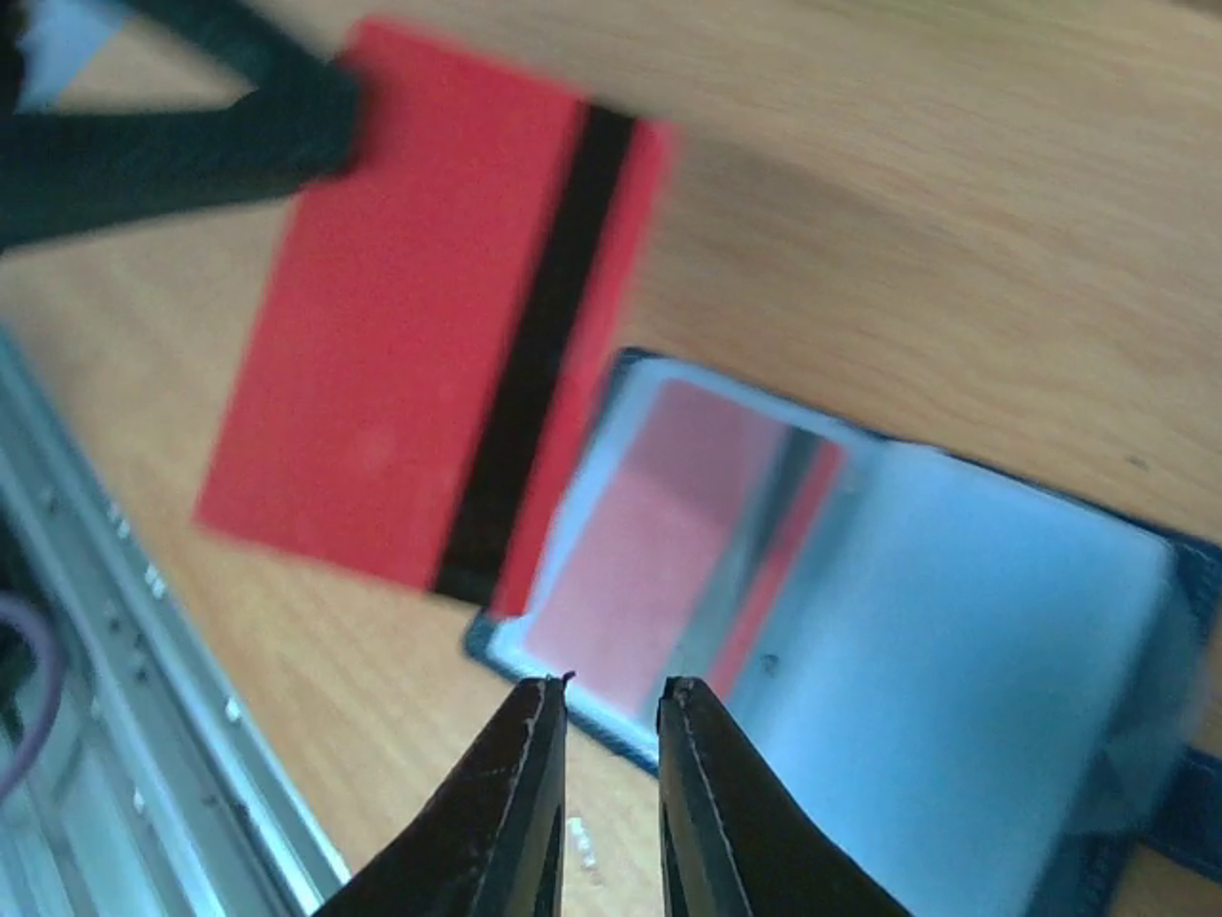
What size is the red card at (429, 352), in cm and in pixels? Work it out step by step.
Real size ~ 8.1 cm
Opposite edges: (358, 570), (520, 74)
Size in pixels = sqrt((520 - 358)**2 + (570 - 74)**2) = 522 px
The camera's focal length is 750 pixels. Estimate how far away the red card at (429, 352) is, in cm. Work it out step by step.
Depth = focal length * real size / size in pixels = 750 * 8.1 / 522 = 11.6 cm
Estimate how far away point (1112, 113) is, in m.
0.201
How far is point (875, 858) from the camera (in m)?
0.154
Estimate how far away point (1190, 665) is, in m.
0.150
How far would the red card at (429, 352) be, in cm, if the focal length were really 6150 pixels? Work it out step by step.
Depth = focal length * real size / size in pixels = 6150 * 8.1 / 522 = 95.4 cm
